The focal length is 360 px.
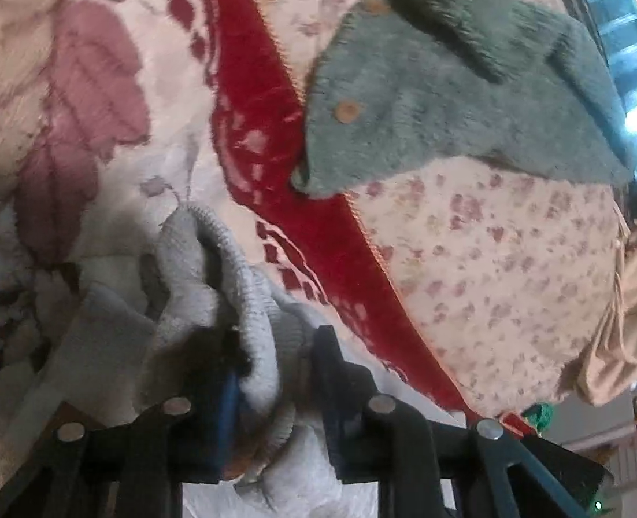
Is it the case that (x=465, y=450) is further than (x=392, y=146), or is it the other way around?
(x=392, y=146)

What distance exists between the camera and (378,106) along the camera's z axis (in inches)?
14.20

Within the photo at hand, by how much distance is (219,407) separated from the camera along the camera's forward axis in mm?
79

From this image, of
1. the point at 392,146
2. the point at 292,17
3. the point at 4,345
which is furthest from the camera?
the point at 392,146

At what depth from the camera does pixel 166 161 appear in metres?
0.211

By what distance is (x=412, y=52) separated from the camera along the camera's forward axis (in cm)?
33.2

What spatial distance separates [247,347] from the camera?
0.102m

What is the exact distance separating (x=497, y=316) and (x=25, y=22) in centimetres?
74.9

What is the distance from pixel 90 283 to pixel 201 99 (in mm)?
157

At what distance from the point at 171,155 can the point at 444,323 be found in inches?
20.13

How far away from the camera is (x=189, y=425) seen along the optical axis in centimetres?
7.3

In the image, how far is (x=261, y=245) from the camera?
0.340 meters

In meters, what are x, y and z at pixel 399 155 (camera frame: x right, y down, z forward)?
(0.096, -0.118, 0.395)

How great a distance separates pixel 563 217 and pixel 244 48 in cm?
60.5

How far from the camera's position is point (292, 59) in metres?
0.330

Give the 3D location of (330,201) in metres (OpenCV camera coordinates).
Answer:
(0.014, -0.065, 0.398)

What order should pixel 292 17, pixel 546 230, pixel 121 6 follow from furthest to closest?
pixel 546 230 → pixel 292 17 → pixel 121 6

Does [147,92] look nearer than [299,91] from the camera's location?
Yes

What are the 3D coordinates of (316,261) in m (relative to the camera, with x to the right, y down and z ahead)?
(-0.002, 0.003, 0.418)

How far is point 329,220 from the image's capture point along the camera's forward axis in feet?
1.337

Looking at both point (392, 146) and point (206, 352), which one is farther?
point (392, 146)

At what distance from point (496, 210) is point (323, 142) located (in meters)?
0.327

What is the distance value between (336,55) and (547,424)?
123.1 cm
